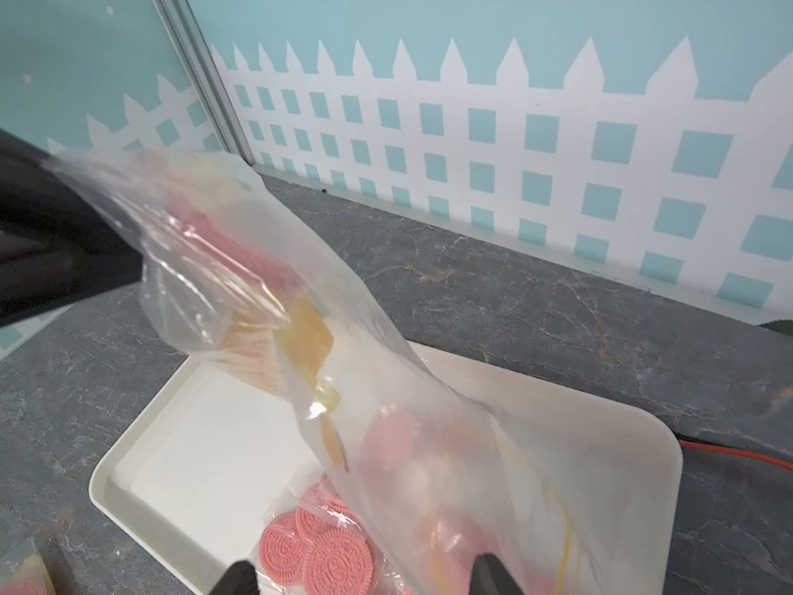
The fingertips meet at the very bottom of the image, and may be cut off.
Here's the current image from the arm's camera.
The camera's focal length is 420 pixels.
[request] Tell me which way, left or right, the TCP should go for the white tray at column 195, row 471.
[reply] left
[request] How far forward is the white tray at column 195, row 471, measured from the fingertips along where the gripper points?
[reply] 21.4 cm
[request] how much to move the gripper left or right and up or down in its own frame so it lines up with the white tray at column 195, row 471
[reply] 14.0 cm to the left and 15.4 cm down
